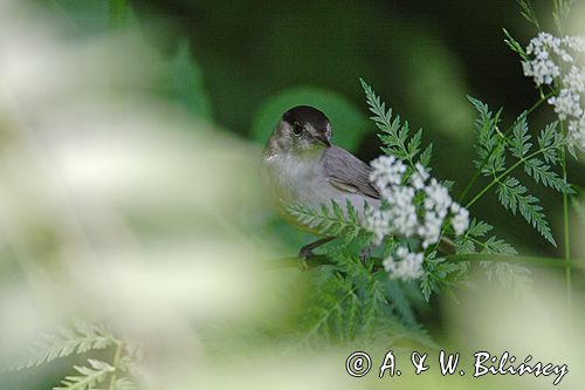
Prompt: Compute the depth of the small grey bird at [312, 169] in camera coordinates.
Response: Depth: 57.4 cm.

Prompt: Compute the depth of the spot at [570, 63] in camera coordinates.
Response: Depth: 53.7 cm.

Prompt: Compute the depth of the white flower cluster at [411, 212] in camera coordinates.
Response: Depth: 49.3 cm.

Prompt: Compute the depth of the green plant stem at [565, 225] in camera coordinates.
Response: Depth: 55.0 cm.

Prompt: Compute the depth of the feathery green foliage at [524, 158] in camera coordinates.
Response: Depth: 52.9 cm.

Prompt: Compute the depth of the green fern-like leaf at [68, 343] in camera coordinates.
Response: Depth: 50.5 cm.

